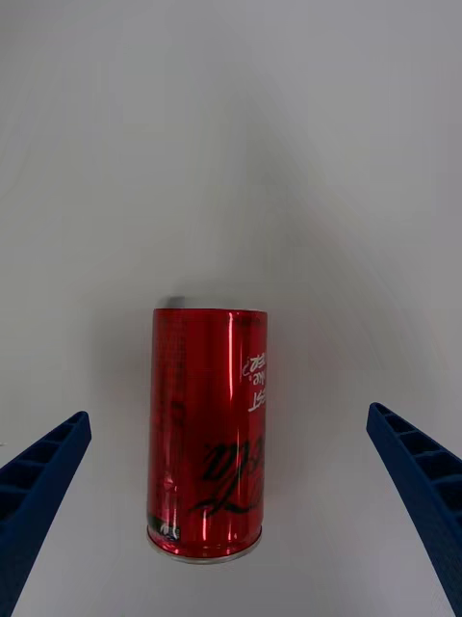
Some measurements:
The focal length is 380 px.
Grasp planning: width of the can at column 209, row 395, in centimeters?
The can at column 209, row 395 is approximately 4.8cm in width.
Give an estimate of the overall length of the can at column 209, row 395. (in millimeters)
Measured along its longest side, the can at column 209, row 395 is about 99mm.
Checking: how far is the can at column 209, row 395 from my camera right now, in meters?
The can at column 209, row 395 lies at roughly 0.149m from the camera.
